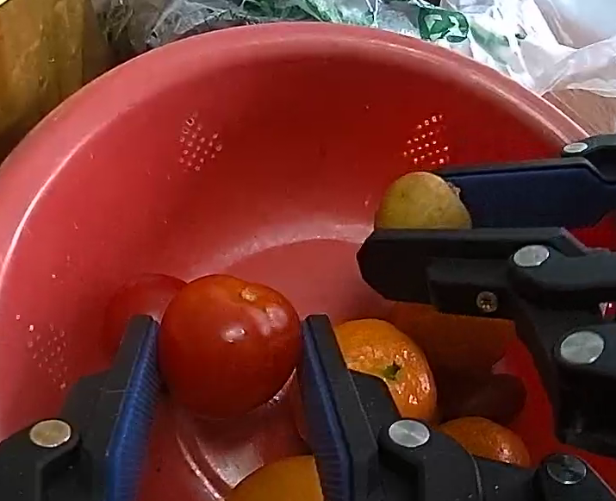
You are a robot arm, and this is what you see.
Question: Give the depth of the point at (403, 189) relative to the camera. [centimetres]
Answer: Around 14.0 cm.

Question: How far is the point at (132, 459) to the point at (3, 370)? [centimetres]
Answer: That's roughly 3.8 cm.

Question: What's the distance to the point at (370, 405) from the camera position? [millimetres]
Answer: Depth: 93 mm.

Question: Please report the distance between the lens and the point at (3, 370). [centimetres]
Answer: The depth is 9.6 cm.

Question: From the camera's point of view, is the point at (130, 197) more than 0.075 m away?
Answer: Yep.

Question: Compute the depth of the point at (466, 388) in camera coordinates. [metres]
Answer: It's roughly 0.152 m from the lens.

